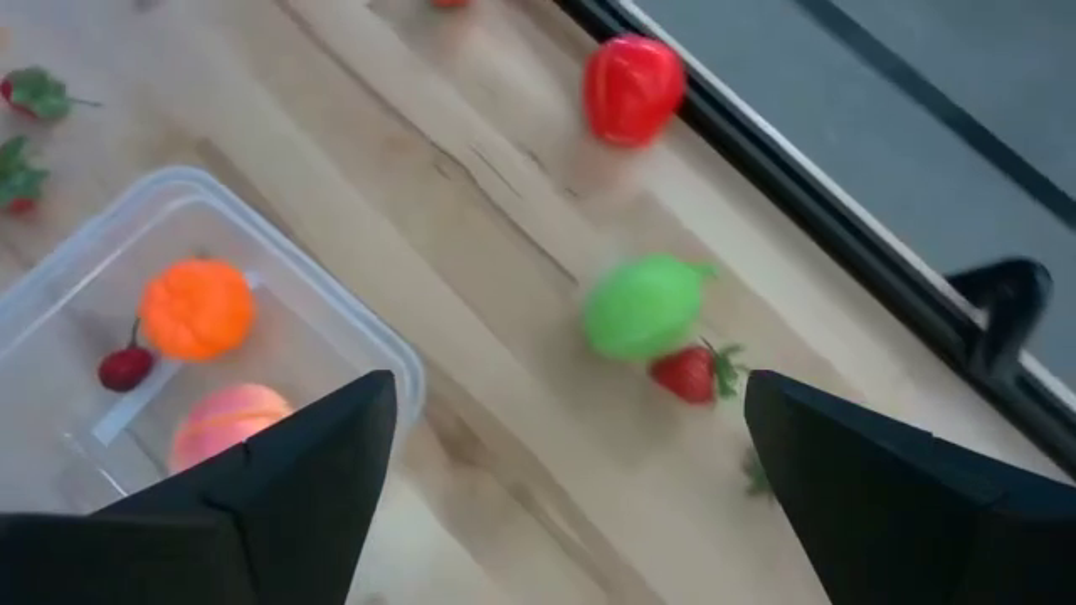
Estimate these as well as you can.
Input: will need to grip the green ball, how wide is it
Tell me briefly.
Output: Best guess: 2.1 in.
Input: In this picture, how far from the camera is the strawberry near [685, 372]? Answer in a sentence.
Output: The strawberry near [685, 372] sits about 11.4 in away.
